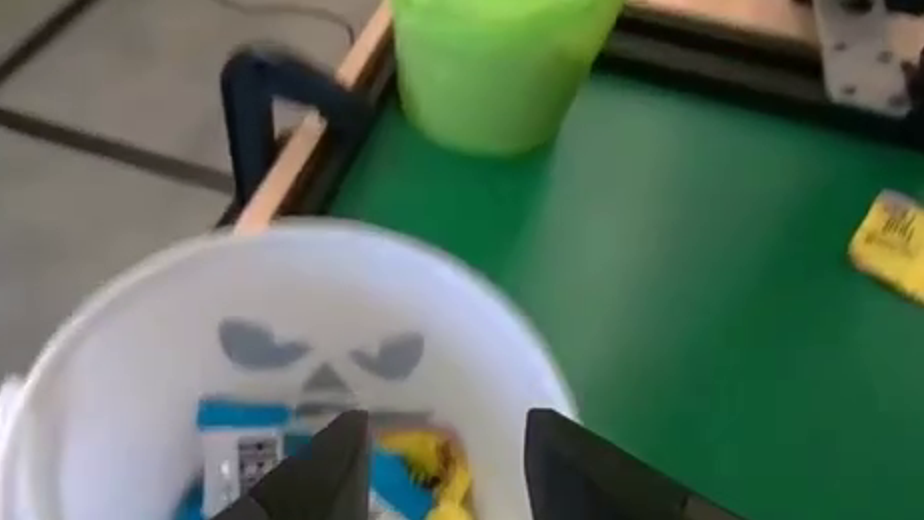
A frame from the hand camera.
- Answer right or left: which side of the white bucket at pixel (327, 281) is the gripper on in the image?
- Right.
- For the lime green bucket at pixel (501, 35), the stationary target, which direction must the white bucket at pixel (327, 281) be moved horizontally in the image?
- Right.
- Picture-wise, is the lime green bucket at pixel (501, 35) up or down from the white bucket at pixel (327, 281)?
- Up.
